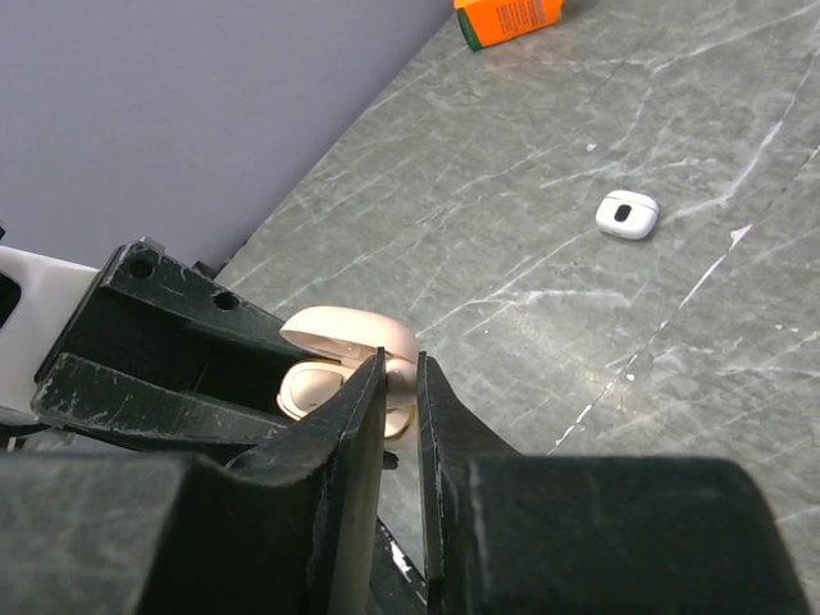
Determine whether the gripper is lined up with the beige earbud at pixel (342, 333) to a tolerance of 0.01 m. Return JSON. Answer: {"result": false}
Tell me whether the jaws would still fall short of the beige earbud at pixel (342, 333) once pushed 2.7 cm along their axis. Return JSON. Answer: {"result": false}
